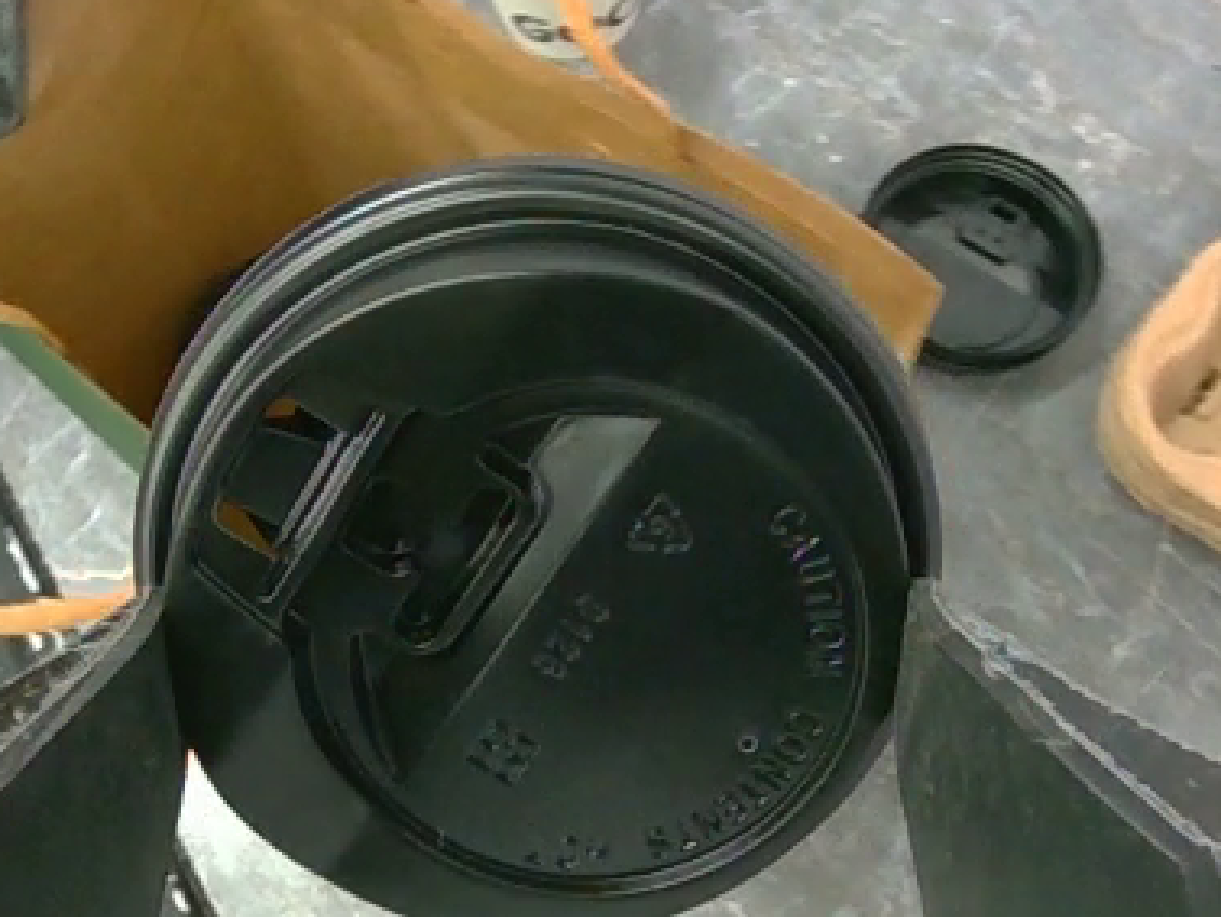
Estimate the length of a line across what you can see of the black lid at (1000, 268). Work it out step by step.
True size ~ 9.2 cm
Opposite edges: (950, 147), (1039, 359)
Apparent size = sqrt((1039 - 950)**2 + (359 - 147)**2) = 230 px
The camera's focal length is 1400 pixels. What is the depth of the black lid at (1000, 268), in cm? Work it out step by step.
Depth = focal length * true size / apparent size = 1400 * 9.2 / 230 = 56.0 cm
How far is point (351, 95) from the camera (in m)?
0.36
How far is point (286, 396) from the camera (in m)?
0.14
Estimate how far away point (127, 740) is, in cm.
12.1
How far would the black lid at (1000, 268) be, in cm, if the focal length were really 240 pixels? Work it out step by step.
Depth = focal length * true size / apparent size = 240 * 9.2 / 230 = 9.6 cm
